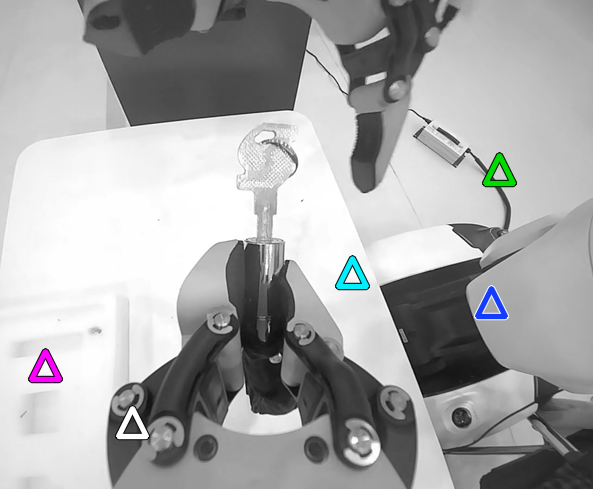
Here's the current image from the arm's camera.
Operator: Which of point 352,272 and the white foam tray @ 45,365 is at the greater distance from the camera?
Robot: Point 352,272
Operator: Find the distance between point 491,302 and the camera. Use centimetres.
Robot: 39.3 cm
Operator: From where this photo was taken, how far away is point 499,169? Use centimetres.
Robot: 162.8 cm
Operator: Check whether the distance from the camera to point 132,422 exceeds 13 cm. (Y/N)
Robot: N
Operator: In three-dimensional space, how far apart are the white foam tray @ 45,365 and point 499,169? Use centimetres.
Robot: 210.0 cm
